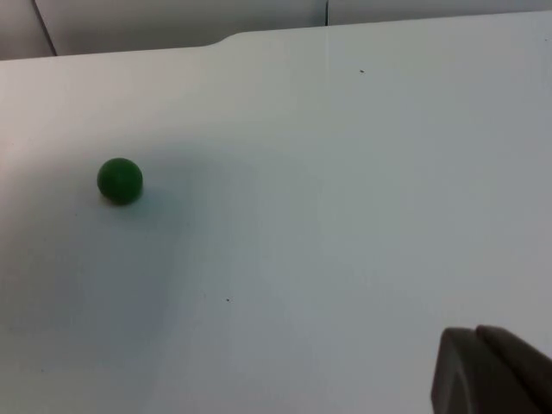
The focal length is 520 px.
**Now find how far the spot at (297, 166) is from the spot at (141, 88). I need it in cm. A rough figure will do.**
They're about 25 centimeters apart.

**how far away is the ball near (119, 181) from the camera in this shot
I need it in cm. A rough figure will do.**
Roughly 50 centimeters from the viewpoint.

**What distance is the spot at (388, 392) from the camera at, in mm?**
Somewhere near 380 millimeters.

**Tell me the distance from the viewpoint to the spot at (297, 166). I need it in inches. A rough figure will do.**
Its depth is about 22 inches.

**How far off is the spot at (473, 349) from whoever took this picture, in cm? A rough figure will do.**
That's 10 centimeters.

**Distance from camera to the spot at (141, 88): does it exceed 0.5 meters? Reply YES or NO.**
YES

